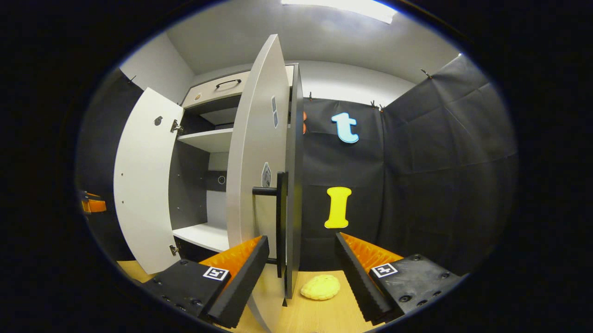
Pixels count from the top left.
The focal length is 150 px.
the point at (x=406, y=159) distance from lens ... 74 centimeters
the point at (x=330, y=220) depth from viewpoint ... 90 centimeters
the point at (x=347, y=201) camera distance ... 91 centimeters
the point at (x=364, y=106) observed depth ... 105 centimeters
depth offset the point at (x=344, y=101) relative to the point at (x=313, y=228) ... 18 centimeters
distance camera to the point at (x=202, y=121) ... 62 centimeters
